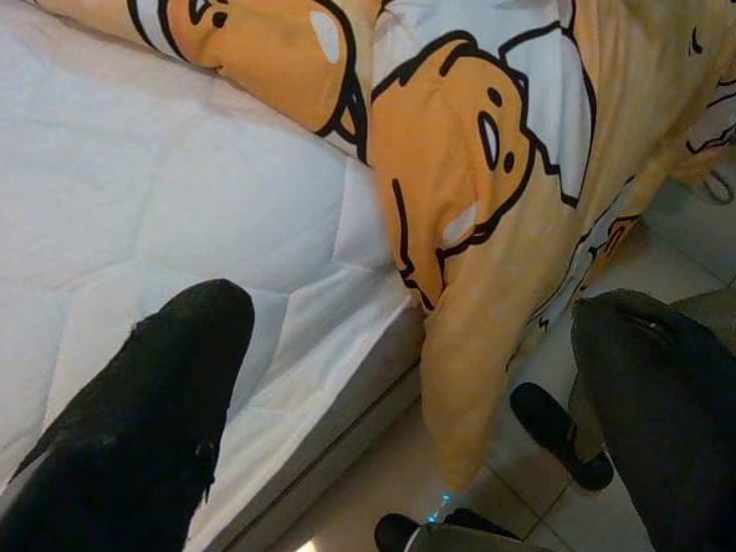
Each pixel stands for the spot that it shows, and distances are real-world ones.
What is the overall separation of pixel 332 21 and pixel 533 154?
15.0 centimetres

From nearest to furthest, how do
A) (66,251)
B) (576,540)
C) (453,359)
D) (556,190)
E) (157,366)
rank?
(157,366)
(66,251)
(556,190)
(453,359)
(576,540)

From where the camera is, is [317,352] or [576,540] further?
[576,540]

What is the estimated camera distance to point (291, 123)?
12.59 inches

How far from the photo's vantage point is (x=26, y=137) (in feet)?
1.044

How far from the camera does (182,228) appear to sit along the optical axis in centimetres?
29.6

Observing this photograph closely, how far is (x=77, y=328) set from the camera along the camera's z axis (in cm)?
27.6

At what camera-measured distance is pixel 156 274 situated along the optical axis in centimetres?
28.8

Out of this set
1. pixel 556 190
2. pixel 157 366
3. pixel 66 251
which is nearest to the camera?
pixel 157 366

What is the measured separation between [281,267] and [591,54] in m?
0.259

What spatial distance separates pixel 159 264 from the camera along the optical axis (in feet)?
0.949

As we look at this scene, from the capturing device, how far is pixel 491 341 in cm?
36.5

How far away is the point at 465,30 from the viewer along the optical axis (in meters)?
0.300

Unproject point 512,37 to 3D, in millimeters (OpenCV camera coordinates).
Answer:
(90, -148, 314)

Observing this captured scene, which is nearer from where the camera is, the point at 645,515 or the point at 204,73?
the point at 645,515

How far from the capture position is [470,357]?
1.217ft

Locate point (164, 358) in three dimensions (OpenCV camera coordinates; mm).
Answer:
(-29, 12, 71)

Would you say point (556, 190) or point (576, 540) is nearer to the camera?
point (556, 190)

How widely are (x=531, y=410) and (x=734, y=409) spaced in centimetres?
81.0

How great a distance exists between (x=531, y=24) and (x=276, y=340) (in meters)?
0.260

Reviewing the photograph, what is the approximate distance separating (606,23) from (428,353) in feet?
0.899

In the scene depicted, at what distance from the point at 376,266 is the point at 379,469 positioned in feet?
1.849

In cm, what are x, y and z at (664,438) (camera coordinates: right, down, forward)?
(4.3, 2.3, 7.3)
